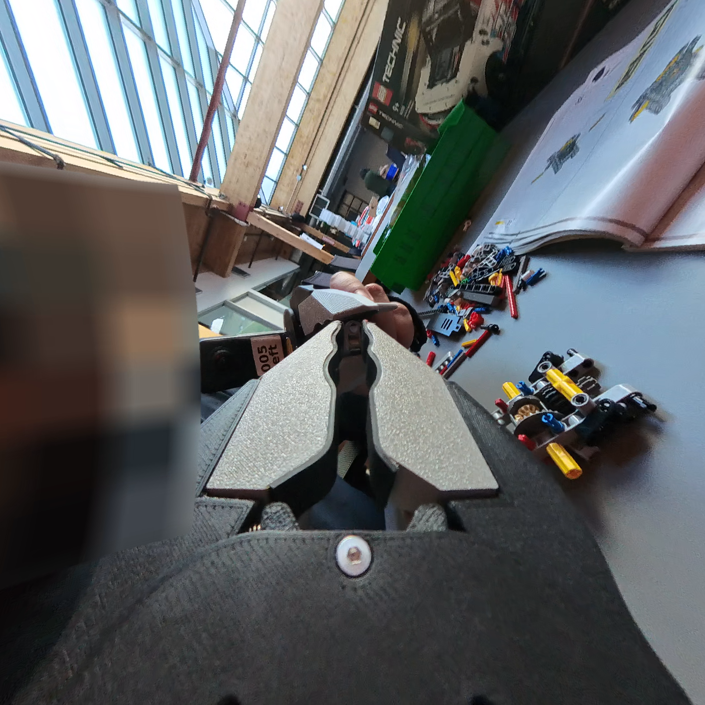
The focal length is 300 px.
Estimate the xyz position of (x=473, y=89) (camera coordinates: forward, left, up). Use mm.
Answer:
(499, -204, 444)

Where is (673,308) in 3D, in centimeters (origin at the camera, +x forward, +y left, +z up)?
(14.0, -15.1, 2.1)

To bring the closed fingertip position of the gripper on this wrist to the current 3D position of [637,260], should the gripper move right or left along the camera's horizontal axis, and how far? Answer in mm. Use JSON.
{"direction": "right", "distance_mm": 163}

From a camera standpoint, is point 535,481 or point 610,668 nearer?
point 610,668

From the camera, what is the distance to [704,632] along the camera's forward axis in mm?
89

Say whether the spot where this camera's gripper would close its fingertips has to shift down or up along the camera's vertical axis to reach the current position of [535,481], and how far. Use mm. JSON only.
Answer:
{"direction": "down", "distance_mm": 43}

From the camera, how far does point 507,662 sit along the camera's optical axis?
3.9 centimetres

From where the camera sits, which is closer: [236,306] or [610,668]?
[610,668]

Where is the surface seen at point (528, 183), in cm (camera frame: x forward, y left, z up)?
(34.1, -20.2, 19.5)

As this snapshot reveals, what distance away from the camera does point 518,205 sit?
0.337 meters

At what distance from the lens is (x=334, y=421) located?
8.1 centimetres

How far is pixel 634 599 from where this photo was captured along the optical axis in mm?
106

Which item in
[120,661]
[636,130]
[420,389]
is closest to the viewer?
[120,661]

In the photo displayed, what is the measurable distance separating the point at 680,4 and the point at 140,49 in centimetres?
610.5

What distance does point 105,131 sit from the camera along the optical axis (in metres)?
3.669

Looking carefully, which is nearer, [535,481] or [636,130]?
[535,481]

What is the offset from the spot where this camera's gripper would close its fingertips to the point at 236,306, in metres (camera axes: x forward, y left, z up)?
(4.476, 1.818, 0.701)

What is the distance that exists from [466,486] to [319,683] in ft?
0.138

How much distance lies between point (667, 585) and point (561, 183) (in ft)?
0.978

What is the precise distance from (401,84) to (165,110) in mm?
5714

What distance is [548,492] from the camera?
64 millimetres

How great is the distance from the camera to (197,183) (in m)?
4.873

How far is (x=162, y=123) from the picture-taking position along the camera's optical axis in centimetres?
439.5

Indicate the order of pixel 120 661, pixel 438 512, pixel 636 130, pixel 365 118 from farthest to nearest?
pixel 365 118 → pixel 636 130 → pixel 438 512 → pixel 120 661

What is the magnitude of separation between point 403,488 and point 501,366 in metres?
0.199

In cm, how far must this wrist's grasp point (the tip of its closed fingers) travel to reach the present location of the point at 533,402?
11.3

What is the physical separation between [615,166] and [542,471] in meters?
0.216
